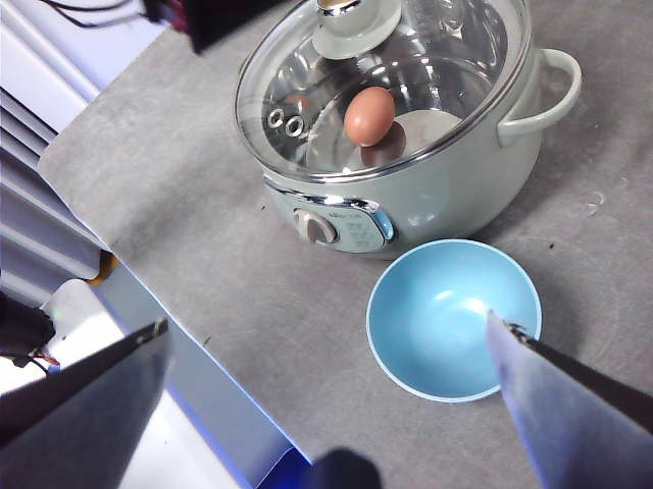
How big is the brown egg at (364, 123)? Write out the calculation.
Physical size: about 5.4 cm
Edges: (352, 142), (386, 91)
Apparent size = sqrt((386 - 352)^2 + (142 - 91)^2) = 61 px
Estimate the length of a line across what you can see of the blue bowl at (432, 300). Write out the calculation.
Physical size: about 11.9 cm
Edges: (400, 384), (501, 251)
Apparent size = sqrt((501 - 400)^2 + (384 - 251)^2) = 167 px
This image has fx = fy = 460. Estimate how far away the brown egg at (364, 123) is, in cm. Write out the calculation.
Depth = focal length * physical size / apparent size = 460 * 5.4 / 61 = 40.7 cm
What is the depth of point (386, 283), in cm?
36.1
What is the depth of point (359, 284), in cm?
42.5
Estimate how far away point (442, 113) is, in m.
0.451
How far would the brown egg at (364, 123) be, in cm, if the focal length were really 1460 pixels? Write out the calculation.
Depth = focal length * physical size / apparent size = 1460 * 5.4 / 61 = 129.2 cm
